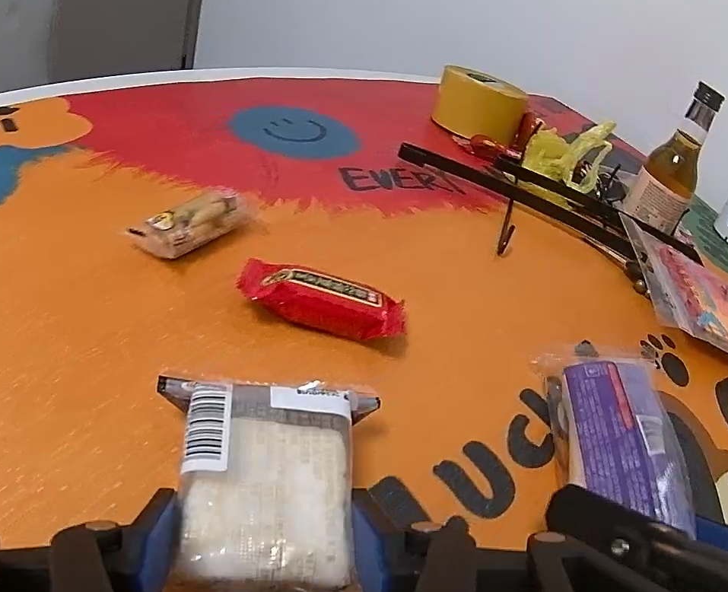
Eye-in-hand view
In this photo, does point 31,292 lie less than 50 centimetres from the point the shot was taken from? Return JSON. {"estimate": true}
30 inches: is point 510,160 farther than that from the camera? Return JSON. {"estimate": false}
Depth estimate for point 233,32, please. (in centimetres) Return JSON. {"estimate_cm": 162.1}
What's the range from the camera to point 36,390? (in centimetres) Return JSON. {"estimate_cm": 17.8}
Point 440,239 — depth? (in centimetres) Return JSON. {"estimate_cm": 33.6}
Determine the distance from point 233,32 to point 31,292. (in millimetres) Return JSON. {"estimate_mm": 1653}
